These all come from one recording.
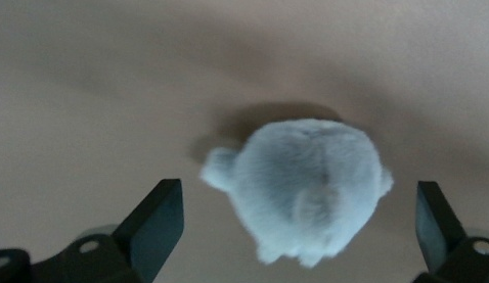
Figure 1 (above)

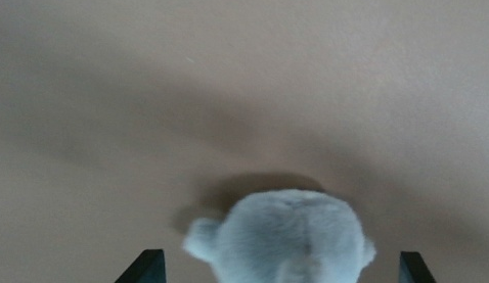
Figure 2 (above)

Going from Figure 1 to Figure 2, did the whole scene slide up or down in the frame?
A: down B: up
A: down
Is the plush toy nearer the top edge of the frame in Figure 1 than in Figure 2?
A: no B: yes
B: yes
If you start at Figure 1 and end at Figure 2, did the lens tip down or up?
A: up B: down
A: up
